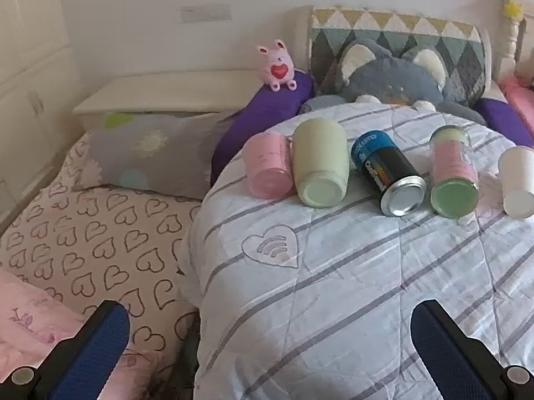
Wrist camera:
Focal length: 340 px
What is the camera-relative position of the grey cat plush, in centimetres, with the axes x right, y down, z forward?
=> [45.5, -40.6, 98.3]
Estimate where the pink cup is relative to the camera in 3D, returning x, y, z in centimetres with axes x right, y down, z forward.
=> [0.0, -6.8, 43.0]
